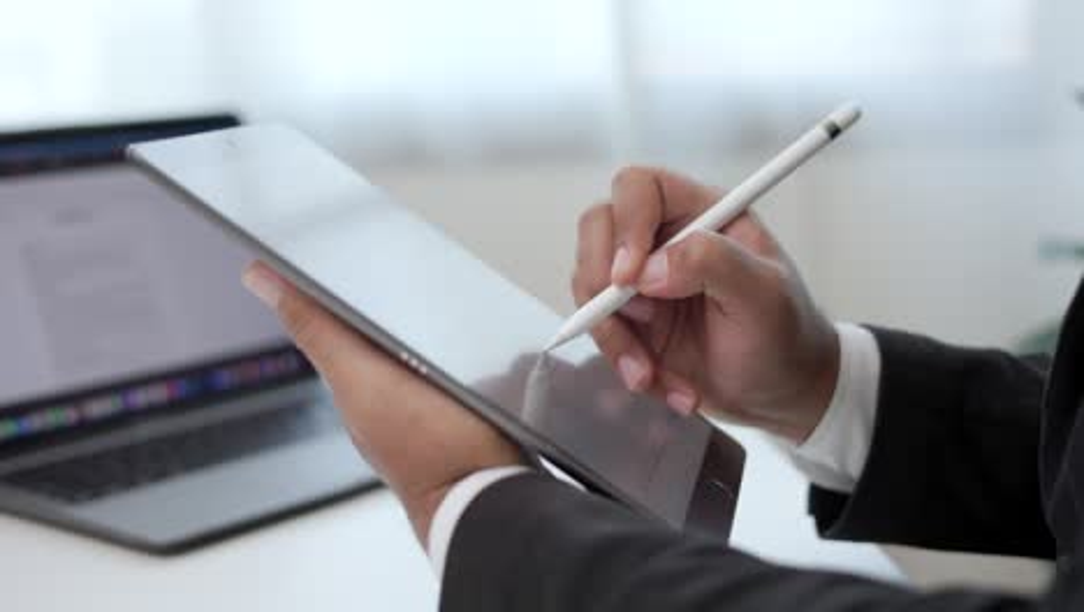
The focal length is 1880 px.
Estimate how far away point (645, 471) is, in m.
0.78
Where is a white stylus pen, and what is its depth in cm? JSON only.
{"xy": [719, 214], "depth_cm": 86.6}
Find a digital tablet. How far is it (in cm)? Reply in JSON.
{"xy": [452, 321], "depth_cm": 79.0}
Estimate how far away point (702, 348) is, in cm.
90.0
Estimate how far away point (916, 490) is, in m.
0.87
